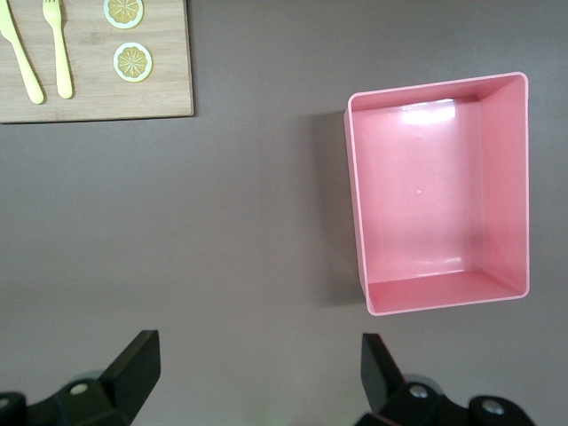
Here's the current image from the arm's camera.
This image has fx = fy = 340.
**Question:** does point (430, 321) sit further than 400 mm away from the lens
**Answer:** Yes.

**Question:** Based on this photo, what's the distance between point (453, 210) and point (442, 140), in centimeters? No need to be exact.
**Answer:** 12 cm.

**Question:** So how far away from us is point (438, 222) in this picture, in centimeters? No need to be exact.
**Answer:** 59 cm.

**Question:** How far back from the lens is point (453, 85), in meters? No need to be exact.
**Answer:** 0.47 m.

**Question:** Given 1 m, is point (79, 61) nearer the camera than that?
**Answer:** Yes.

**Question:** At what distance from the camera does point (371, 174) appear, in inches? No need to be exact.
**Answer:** 23 in.

